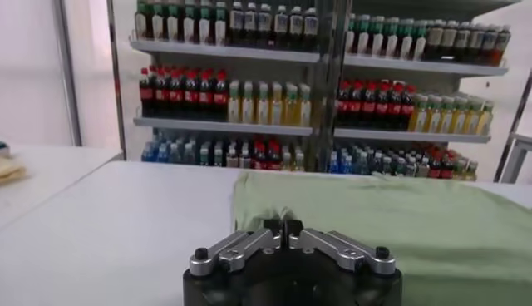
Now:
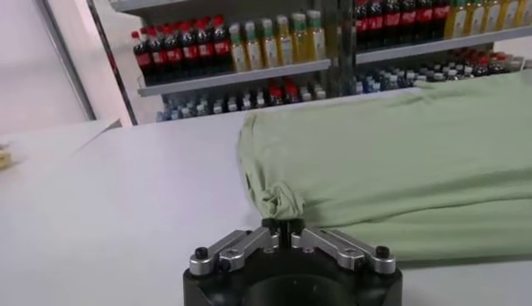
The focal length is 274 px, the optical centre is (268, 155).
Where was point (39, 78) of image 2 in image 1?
[36, 85]
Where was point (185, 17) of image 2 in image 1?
[192, 65]
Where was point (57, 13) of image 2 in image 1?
[73, 32]
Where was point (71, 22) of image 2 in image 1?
[84, 43]
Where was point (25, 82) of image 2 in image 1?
[20, 86]
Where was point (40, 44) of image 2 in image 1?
[47, 55]
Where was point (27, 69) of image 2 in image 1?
[26, 74]
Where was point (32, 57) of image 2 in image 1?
[35, 65]
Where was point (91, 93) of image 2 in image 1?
[83, 108]
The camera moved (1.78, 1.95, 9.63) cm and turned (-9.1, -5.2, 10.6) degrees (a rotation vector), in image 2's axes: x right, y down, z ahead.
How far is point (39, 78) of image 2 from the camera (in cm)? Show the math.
Match in image 1: (36, 85)
Lens distortion: small
With the camera's turn undone = (36, 85) rotated by (9.1, 5.2, -10.6) degrees = (55, 85)
Parallax in x = 55 - 39 = 16 px
Pixels from centre = 55 - 268 = -213 px
Depth = (focal length · move right - pixels from centre · move ahead) / parallax = (274 · 1.78 - (-213) · 9.63) / 16 = (487.72 - (-2051.19)) / 16 = 2538.91 / 16 = 158.7 cm
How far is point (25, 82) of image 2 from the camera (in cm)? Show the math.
Match in image 1: (20, 86)
Lens distortion: small
With the camera's turn undone = (20, 86) rotated by (9.1, 5.2, -10.6) degrees = (42, 89)
Parallax in x = 42 - 25 = 17 px
Pixels from centre = 42 - 268 = -226 px
Depth = (focal length · move right - pixels from centre · move ahead) / parallax = (274 · 1.78 - (-226) · 9.63) / 17 = (487.72 - (-2176.38)) / 17 = 2664.1 / 17 = 156.7 cm
